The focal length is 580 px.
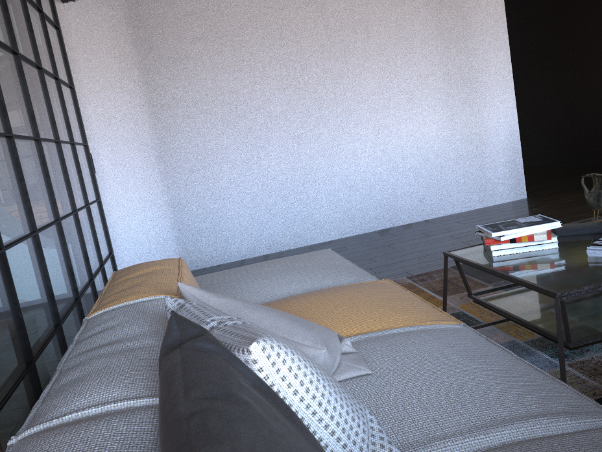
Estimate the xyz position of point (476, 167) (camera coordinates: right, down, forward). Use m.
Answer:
(1.68, -0.56, 5.53)

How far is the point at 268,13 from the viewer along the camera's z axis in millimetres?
4971

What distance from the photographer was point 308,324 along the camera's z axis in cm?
134

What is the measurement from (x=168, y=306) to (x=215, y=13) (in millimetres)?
4198

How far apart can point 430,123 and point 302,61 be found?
4.35ft

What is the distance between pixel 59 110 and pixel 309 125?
243 centimetres

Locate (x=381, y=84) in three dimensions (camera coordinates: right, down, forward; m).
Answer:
(0.73, -1.28, 5.25)

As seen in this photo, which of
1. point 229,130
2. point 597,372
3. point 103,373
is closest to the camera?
point 103,373

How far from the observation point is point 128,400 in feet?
2.96

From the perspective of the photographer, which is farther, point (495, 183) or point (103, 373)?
point (495, 183)

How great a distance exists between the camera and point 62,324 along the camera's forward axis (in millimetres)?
2346

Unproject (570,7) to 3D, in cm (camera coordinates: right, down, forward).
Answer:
(313, -254, 671)

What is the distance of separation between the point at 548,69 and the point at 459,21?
8.53ft

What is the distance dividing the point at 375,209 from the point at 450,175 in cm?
81

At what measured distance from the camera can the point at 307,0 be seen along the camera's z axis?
5.03 m

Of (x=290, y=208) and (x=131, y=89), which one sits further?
(x=290, y=208)

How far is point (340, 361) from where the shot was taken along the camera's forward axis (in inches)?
54.5

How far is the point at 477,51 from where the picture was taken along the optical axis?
5.39 meters

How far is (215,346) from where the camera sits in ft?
2.73

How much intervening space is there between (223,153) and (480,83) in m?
2.51

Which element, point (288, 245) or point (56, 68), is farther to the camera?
point (288, 245)

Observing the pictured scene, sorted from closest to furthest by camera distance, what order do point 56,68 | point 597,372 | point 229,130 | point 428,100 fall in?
point 597,372
point 56,68
point 229,130
point 428,100

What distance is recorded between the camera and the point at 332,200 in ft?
17.3
